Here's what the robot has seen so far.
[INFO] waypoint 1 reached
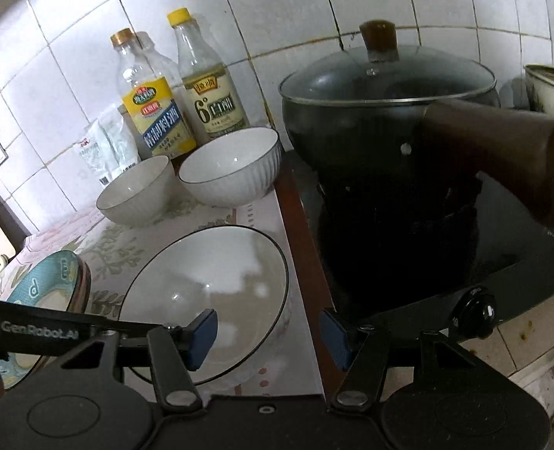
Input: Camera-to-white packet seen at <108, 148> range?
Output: Roughly 16.7 inches
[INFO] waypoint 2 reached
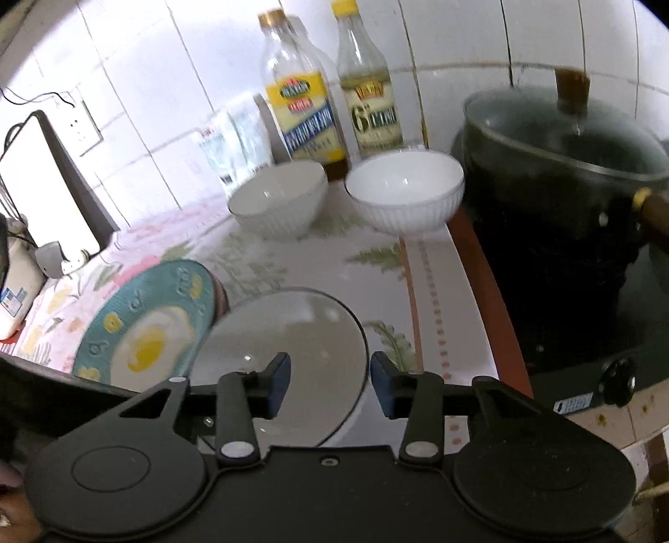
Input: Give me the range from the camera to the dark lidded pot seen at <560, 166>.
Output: Roughly 6.7 inches
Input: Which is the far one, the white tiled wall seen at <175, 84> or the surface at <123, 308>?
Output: The white tiled wall seen at <175, 84>
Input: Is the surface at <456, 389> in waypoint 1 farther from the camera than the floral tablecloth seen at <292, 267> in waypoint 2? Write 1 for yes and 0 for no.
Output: 0
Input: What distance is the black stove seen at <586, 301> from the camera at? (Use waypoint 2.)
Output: Roughly 9.4 inches
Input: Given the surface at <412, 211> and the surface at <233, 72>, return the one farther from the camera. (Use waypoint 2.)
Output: The surface at <233, 72>
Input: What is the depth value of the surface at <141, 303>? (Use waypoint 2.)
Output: Roughly 12.4 inches
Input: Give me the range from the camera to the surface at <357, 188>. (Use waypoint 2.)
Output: Roughly 12.1 inches
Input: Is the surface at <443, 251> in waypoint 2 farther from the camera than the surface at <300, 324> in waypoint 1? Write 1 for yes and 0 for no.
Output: 1
